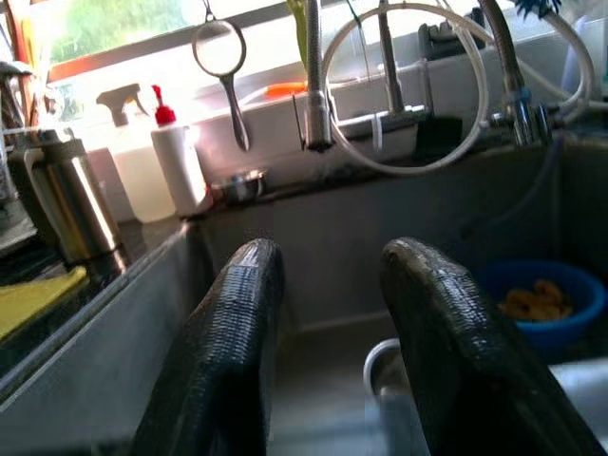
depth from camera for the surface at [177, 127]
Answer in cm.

55.2cm

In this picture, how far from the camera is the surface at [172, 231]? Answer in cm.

52.9cm

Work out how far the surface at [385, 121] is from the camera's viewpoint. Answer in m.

0.534m

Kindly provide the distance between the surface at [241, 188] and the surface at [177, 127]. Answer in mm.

128mm

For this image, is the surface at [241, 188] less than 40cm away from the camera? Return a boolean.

false

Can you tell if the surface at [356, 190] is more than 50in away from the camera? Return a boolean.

false

